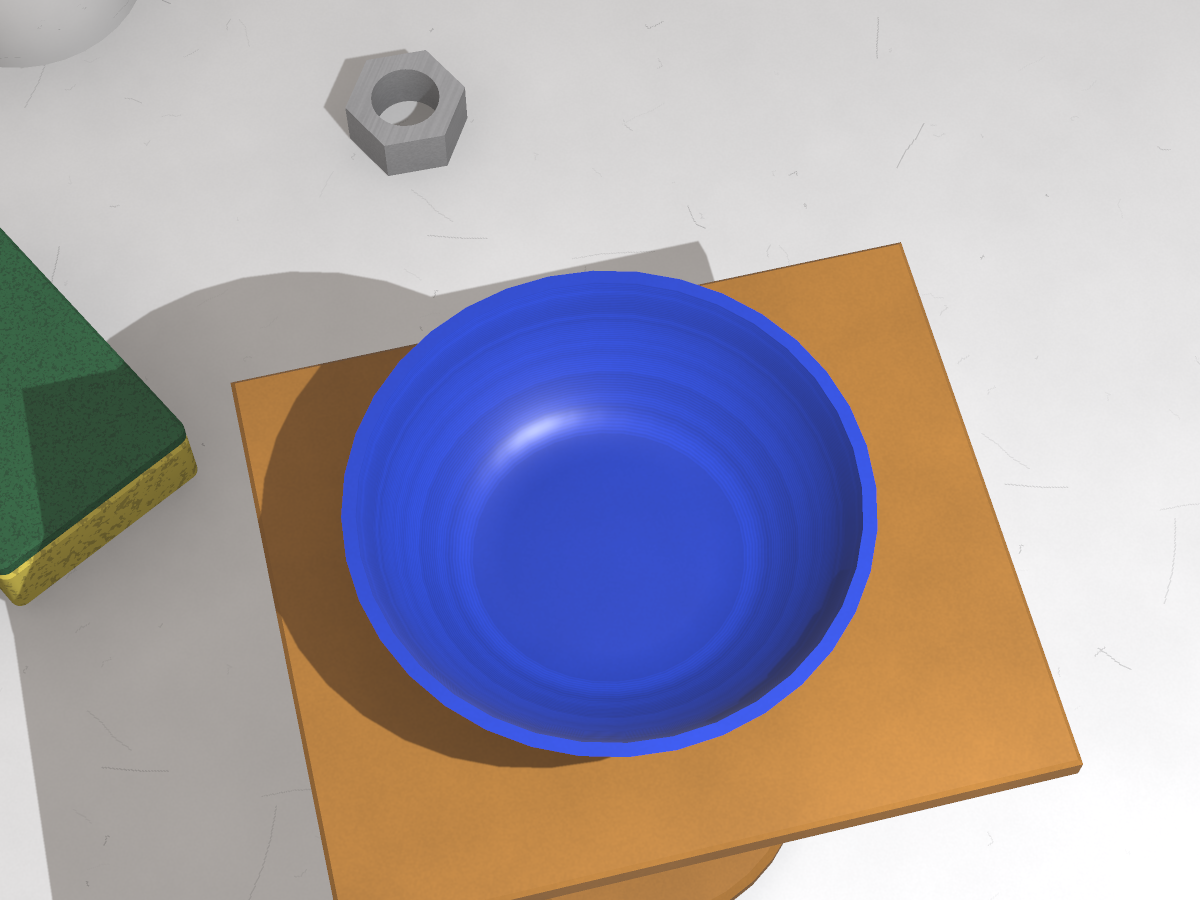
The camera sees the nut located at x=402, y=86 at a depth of 29.1 inches.
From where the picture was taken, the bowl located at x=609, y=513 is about 20.8 inches away.
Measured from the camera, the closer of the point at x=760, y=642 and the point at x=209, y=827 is the point at x=760, y=642.
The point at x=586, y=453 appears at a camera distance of 21.1 inches.
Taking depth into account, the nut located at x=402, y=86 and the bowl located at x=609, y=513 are 10.0 inches apart.
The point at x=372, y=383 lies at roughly 21.6 inches from the camera.
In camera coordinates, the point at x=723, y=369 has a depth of 20.8 inches.
